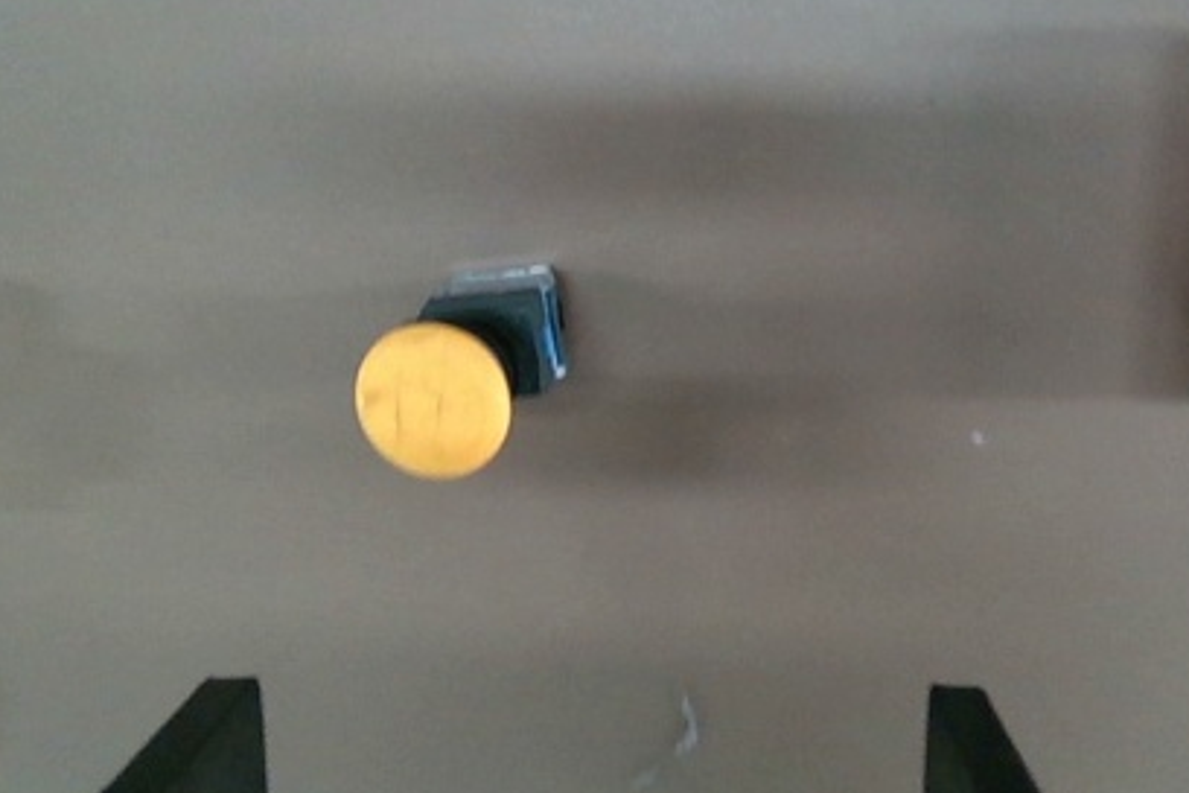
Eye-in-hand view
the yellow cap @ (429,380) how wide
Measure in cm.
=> It's about 3.9 centimeters across.
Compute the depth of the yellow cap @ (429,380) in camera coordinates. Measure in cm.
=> Close to 27.1 centimeters.
